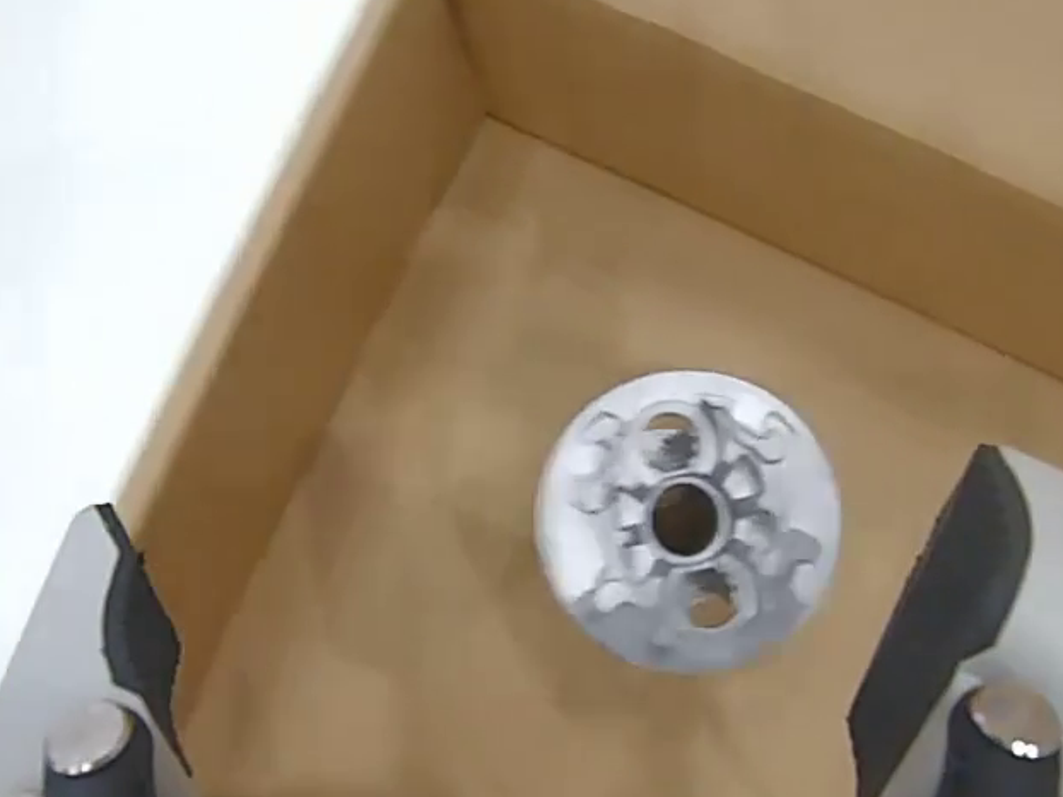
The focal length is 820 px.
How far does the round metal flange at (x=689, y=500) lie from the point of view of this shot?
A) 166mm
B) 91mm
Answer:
A)
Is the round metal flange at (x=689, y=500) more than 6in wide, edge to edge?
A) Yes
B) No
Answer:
B)
